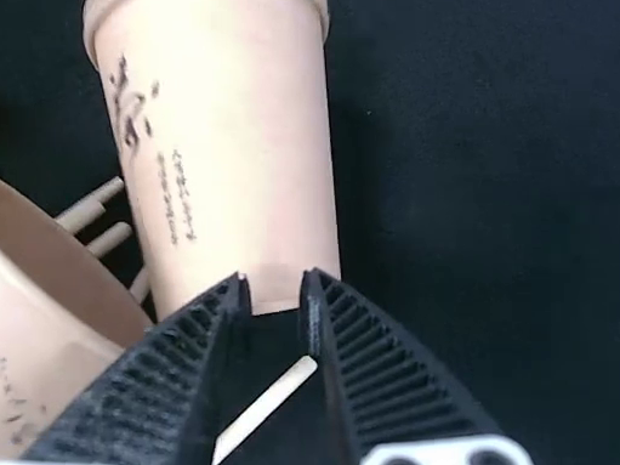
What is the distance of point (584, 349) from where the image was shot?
0.630ft

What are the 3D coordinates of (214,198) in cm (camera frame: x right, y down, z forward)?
(-2.2, -0.8, 12.4)

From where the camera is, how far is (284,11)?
130 mm

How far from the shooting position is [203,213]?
0.409 feet

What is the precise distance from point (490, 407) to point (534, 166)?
9.1 cm

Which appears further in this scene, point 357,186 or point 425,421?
point 357,186

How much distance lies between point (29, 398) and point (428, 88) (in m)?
0.18

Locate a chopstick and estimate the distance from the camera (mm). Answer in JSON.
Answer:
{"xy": [262, 401], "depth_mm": 175}

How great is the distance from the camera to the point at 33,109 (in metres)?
0.20

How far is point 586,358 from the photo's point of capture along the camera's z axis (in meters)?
0.19

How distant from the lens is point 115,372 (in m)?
0.09

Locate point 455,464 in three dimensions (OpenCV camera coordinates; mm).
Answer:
(20, 32, 79)

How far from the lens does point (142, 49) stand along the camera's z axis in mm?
127

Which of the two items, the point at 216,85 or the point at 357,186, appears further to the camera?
the point at 357,186

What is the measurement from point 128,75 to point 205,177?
3.2 cm

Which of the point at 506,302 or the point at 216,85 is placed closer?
the point at 216,85

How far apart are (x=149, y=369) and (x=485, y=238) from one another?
0.14 metres

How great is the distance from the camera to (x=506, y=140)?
8.47 inches
